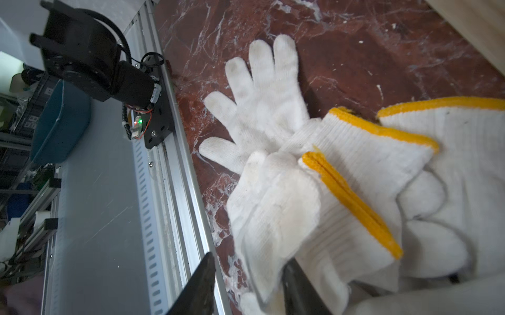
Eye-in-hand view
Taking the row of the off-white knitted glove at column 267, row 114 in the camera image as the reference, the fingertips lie below it.
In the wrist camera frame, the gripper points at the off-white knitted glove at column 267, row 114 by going up.
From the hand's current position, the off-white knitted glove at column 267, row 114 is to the right.
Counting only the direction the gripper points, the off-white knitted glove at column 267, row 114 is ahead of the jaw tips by 13 cm.
